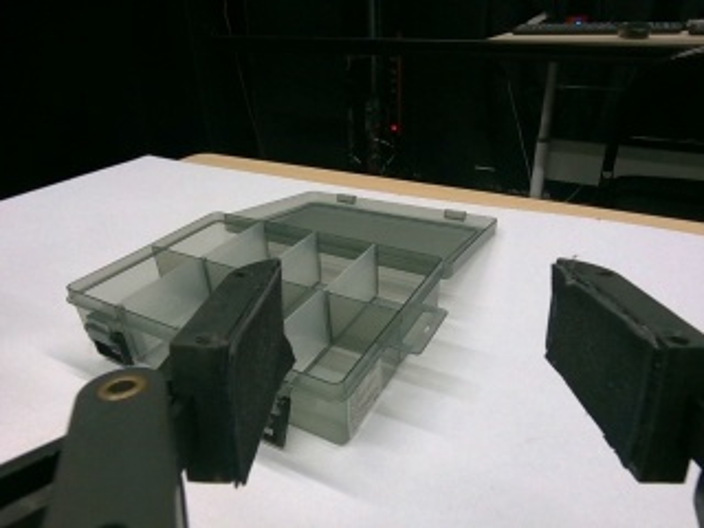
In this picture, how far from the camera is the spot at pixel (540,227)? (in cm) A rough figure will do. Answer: Depth: 43 centimeters.
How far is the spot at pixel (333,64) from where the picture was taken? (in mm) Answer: The camera is 1793 millimeters from the spot at pixel (333,64).
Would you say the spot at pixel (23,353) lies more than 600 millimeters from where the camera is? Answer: No.
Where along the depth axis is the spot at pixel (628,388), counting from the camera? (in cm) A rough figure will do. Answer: I'd estimate 7 centimeters.
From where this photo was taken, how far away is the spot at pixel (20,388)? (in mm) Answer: I'd estimate 281 millimeters.
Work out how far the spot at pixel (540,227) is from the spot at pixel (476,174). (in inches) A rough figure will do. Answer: They're about 69 inches apart.
